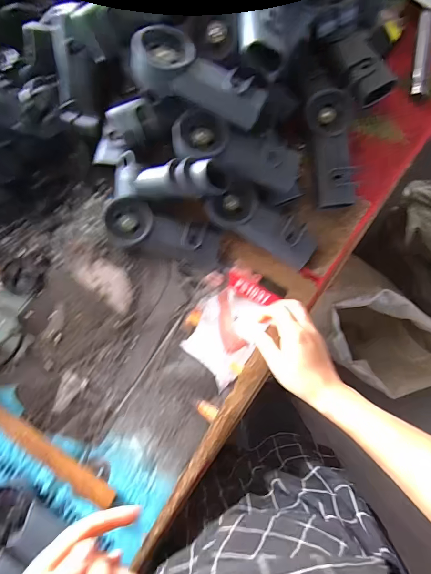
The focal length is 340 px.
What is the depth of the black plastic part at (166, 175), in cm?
45.2
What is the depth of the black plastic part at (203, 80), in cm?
41.1
